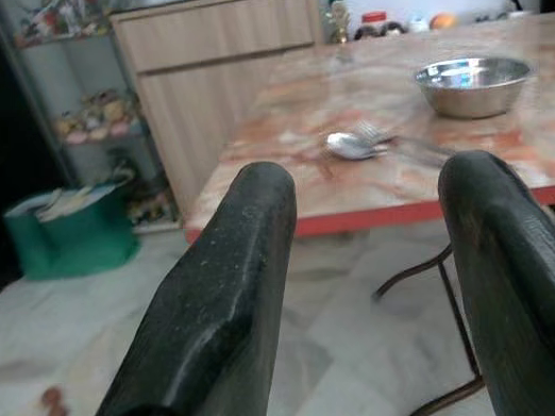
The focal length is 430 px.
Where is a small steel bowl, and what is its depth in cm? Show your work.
Location: (486, 96)
Opposite edges: (421, 88), (521, 88)
Apparent size = 521 − 421 = 100 px
Physical size ≈ 11.2 cm
Distance = focal length × physical size ÷ apparent size = 430 × 11.2 ÷ 100 = 48.2 cm
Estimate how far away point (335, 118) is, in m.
0.585
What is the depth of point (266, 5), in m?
1.213
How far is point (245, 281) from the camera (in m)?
0.060
